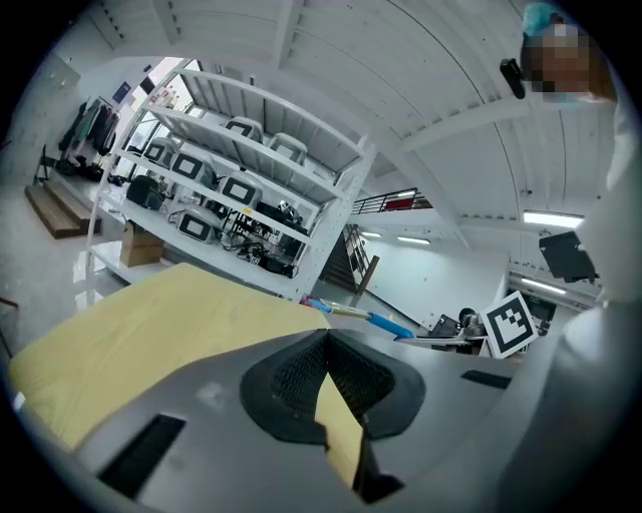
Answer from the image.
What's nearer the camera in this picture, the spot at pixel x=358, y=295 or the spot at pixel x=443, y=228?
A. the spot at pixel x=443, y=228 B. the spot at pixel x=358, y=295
A
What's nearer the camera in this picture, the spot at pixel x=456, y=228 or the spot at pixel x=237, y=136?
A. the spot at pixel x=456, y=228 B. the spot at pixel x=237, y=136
B
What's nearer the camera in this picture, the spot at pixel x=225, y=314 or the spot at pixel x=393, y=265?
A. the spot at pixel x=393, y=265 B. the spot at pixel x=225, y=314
B
